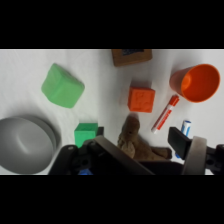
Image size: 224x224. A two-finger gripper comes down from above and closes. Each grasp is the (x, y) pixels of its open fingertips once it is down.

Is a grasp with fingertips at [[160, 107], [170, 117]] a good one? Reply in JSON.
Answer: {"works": true}

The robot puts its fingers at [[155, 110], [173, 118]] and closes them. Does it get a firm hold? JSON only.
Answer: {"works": true}

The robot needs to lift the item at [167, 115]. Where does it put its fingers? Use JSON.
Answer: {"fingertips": [[158, 111], [170, 117]]}

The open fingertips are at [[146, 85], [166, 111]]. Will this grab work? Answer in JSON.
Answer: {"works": false, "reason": "slips"}

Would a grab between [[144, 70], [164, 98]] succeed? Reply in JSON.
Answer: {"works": false, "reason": "slips"}

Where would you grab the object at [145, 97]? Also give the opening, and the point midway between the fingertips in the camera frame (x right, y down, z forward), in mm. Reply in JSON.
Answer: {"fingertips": [[137, 114], [144, 82]], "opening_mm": 85, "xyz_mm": [75, -38, 322]}

